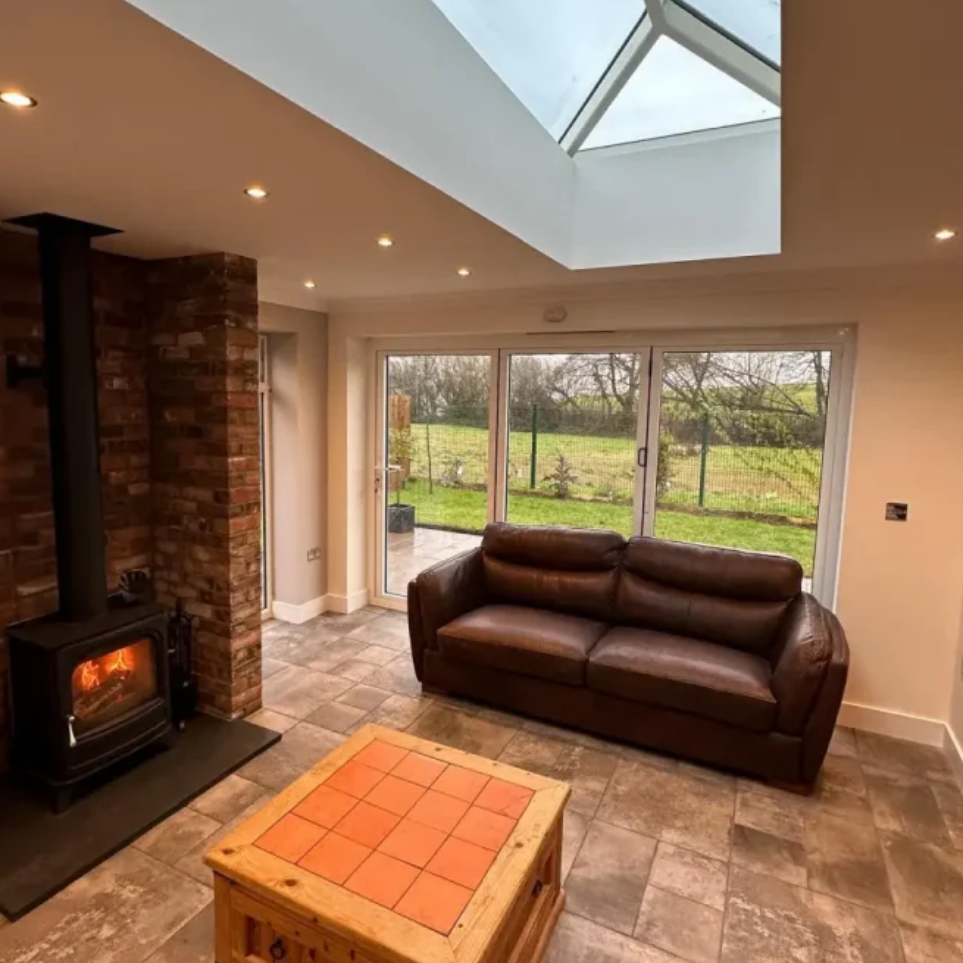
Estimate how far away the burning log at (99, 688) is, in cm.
279.1
